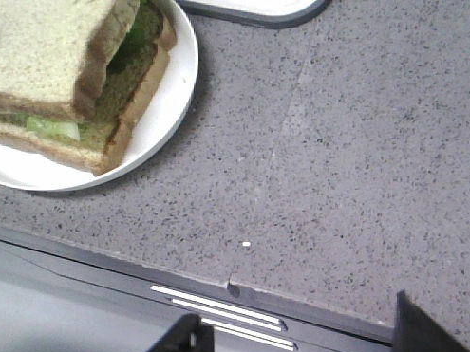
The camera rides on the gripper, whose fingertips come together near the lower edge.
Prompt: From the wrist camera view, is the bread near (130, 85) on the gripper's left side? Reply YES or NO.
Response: YES.

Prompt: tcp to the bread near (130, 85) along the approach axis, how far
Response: 23.4 centimeters from the fingertips.

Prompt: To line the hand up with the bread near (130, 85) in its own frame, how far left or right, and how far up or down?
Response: It's 11.5 centimeters to the left and 4.2 centimeters up.

